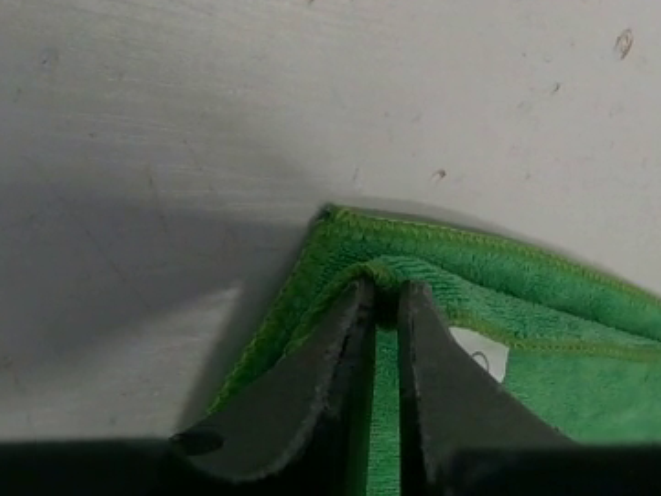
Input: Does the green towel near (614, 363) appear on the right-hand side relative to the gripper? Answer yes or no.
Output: Yes.
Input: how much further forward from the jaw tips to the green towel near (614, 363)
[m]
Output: I'd say 0.03 m.
